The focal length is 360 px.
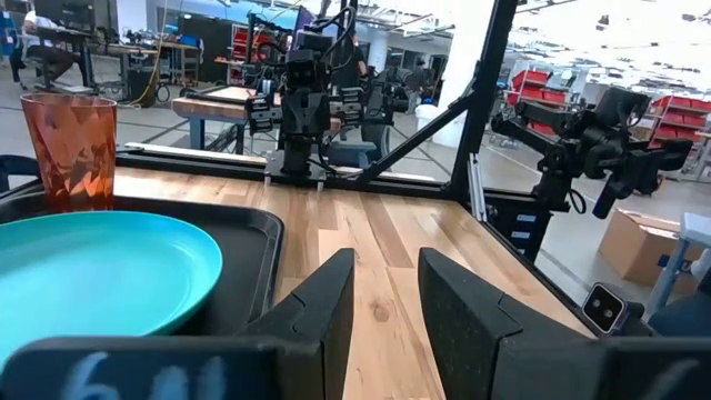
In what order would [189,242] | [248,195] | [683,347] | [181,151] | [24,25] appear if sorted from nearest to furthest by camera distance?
[683,347] < [189,242] < [248,195] < [181,151] < [24,25]

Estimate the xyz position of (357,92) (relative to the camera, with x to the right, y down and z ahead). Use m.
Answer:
(-0.001, -0.176, 0.575)

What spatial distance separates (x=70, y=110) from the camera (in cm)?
40.1

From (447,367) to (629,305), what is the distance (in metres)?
0.412

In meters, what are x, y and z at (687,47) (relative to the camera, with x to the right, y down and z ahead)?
(3.859, -1.830, 4.185)

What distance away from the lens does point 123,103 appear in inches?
183.90

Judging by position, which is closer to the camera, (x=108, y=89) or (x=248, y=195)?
(x=248, y=195)

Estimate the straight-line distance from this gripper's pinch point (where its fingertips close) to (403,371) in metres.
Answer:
0.251

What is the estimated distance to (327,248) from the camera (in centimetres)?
51.7

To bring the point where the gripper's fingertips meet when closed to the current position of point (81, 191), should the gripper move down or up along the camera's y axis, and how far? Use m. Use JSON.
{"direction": "up", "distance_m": 0.033}

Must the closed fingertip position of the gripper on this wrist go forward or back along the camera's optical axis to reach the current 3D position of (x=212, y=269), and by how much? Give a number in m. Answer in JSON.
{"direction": "forward", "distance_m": 0.258}

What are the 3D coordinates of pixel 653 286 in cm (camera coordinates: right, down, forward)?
(219.5, 61.4, 264.1)

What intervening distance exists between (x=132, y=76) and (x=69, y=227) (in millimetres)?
5365

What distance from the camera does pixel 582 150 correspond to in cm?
80.9

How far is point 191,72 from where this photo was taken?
16.266ft

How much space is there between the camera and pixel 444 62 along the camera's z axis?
506.3cm

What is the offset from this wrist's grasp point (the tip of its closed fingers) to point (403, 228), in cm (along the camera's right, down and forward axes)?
(6.9, 2.4, 51.4)

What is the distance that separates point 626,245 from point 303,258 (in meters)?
3.156

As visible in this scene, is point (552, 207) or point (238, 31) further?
point (238, 31)

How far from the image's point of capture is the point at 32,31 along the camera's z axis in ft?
13.776

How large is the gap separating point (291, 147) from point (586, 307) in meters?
0.560

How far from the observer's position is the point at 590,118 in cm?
80.1

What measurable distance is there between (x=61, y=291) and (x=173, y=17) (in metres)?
5.560

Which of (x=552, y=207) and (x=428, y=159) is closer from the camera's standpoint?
(x=552, y=207)

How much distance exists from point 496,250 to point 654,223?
2961 millimetres

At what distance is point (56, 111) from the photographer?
15.56 inches

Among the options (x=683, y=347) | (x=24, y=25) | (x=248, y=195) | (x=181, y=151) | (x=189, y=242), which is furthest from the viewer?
(x=24, y=25)
